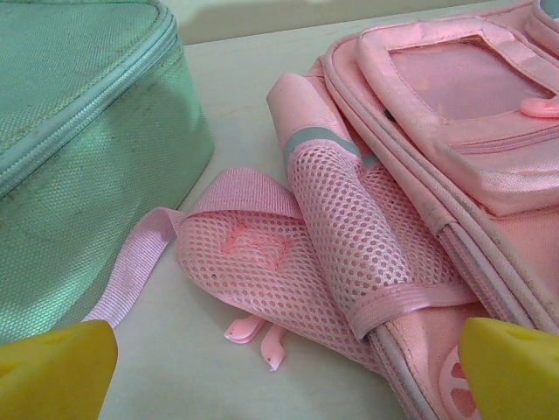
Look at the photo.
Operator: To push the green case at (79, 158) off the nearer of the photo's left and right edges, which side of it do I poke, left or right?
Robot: right
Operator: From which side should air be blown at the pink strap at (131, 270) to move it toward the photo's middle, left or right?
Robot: left
